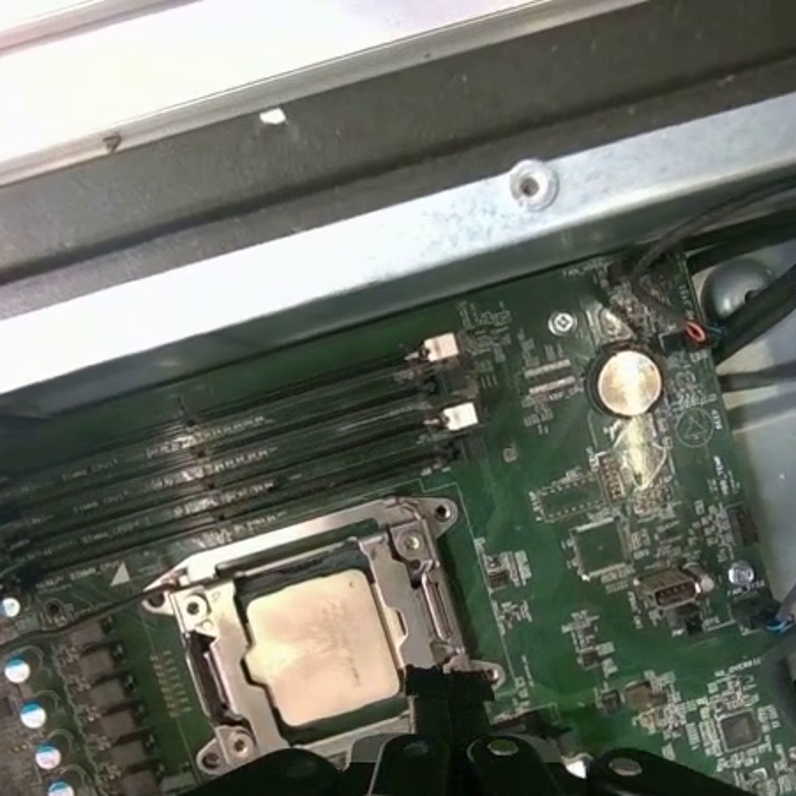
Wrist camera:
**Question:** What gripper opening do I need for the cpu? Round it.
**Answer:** About 2 inches.

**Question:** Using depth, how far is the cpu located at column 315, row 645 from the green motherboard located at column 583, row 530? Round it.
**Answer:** About 4 inches.

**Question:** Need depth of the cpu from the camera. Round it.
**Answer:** About 9 inches.

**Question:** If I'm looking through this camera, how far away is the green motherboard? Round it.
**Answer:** About 9 inches.

